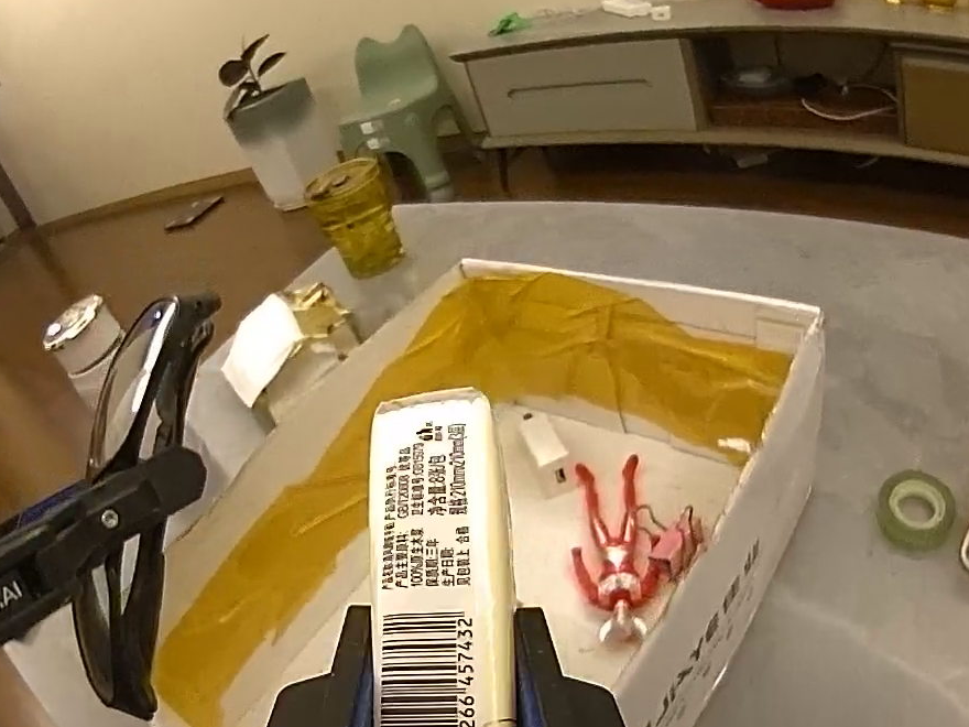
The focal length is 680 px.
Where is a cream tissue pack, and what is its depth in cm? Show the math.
Location: (439, 557)
Endpoints: (370, 611), (516, 609)
Size in the image = sqrt((516 - 370)^2 + (611 - 609)^2) = 146 px
Real size ≈ 2.3 cm
Distance = focal length * real size / size in the image = 680 * 2.3 / 146 = 10.7 cm
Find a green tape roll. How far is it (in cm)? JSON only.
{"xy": [916, 507], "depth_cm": 30.4}
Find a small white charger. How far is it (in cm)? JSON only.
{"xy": [544, 444], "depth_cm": 40.2}
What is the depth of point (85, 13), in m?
2.582
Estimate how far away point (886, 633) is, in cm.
27.0
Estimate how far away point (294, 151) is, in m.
2.257
